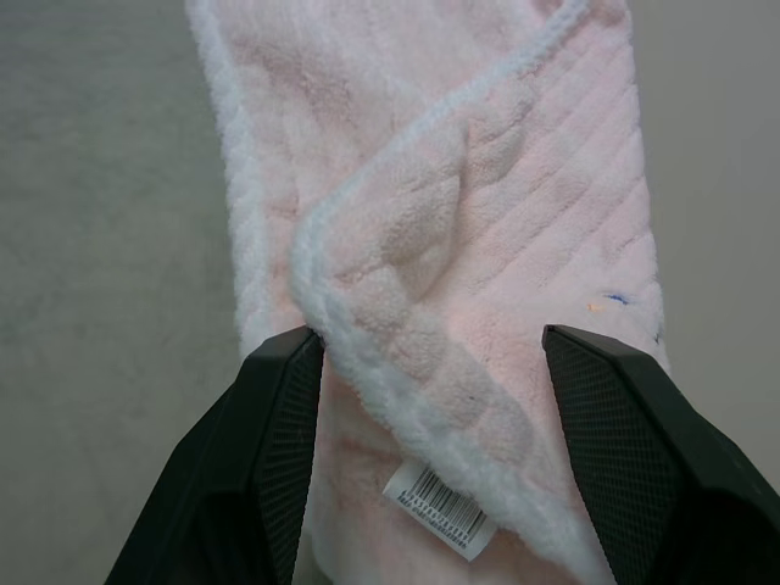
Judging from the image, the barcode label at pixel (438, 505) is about 0.9 inches long.
